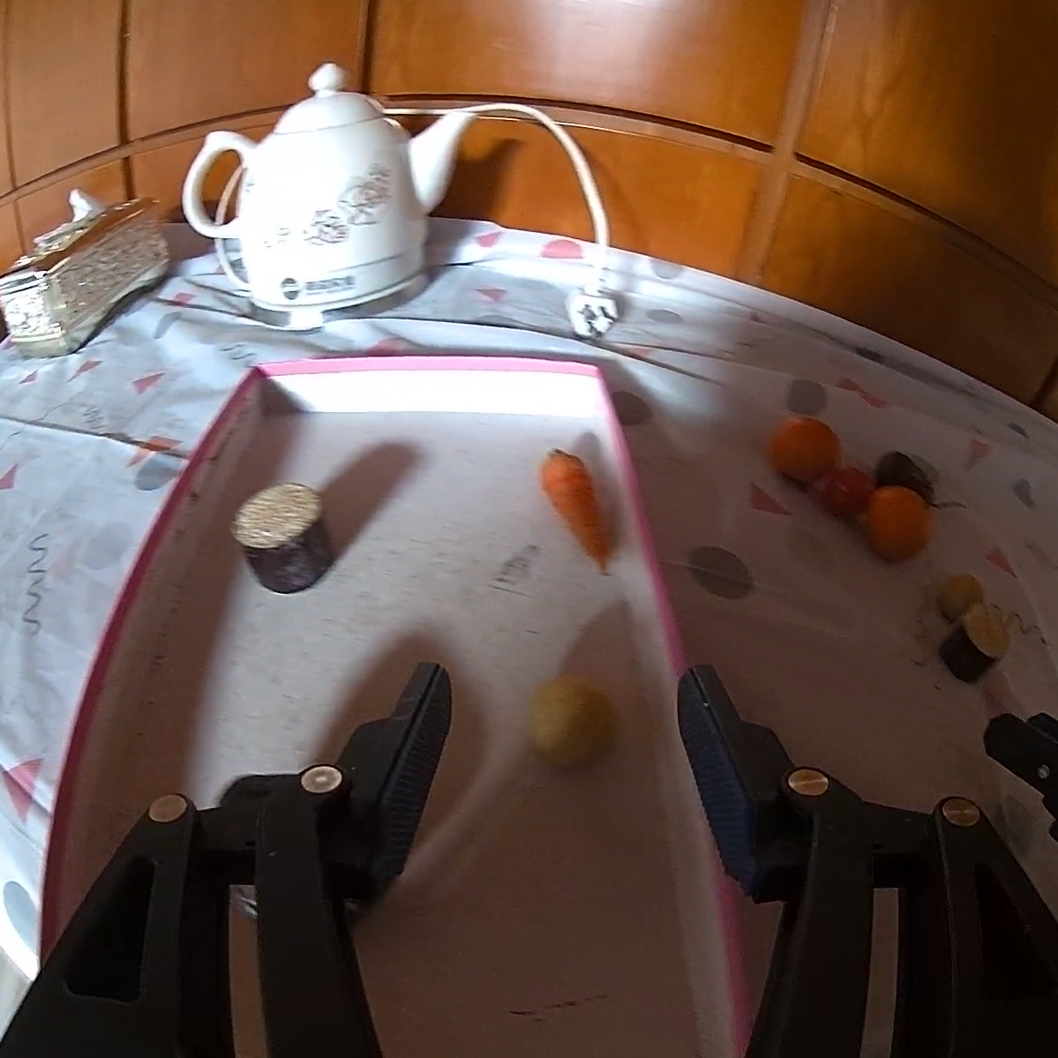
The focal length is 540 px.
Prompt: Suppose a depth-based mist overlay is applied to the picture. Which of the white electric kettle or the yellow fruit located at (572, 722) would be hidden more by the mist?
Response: The white electric kettle

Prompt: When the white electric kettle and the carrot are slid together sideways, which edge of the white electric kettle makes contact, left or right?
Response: Right

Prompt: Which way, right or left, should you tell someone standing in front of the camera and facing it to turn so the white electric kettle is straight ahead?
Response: Right

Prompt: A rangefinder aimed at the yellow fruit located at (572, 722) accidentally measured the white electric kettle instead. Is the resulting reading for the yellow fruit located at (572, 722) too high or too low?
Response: Too high

